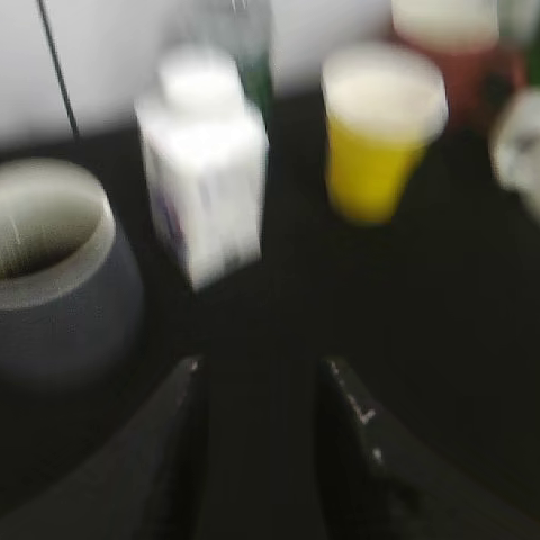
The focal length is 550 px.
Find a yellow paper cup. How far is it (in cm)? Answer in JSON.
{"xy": [386, 101], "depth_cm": 35.5}
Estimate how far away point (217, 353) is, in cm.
29.8
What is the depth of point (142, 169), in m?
0.40
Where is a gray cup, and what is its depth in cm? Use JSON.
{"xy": [36, 298], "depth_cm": 23.0}
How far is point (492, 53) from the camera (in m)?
0.40
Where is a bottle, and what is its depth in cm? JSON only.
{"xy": [200, 129], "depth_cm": 27.4}
